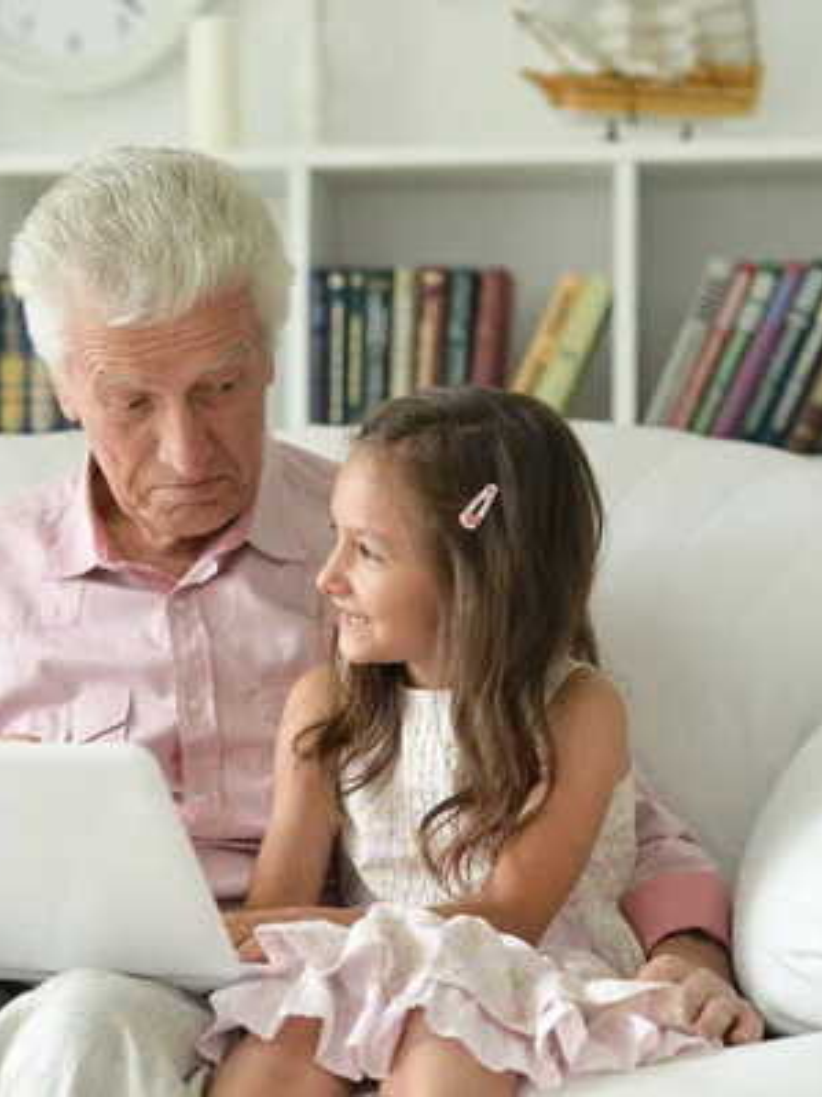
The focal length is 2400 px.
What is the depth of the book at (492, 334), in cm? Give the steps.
Edges: (498, 266), (486, 386)
Physical span ≈ 15.2 cm
Apparent span = sqrt((498 - 486)^2 + (386 - 266)^2) = 121 px
Distance from the camera = focal length * physical span / apparent span = 2400 * 15.2 / 121 = 301.5 cm
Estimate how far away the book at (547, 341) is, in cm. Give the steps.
Edges: (574, 273), (519, 393)
Physical span ≈ 16.5 cm
Apparent span = sqrt((574 - 519)^2 + (393 - 273)^2) = 132 px
Distance from the camera = focal length * physical span / apparent span = 2400 * 16.5 / 132 = 300.0 cm
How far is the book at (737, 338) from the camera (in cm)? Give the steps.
Edges: (773, 264), (700, 433)
Physical span ≈ 22.6 cm
Apparent span = sqrt((773 - 700)^2 + (433 - 264)^2) = 184 px
Distance from the camera = focal length * physical span / apparent span = 2400 * 22.6 / 184 = 294.8 cm
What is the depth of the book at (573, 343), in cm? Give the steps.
Edges: (607, 275), (547, 405)
Physical span ≈ 17.8 cm
Apparent span = sqrt((607 - 547)^2 + (405 - 275)^2) = 143 px
Distance from the camera = focal length * physical span / apparent span = 2400 * 17.8 / 143 = 298.7 cm
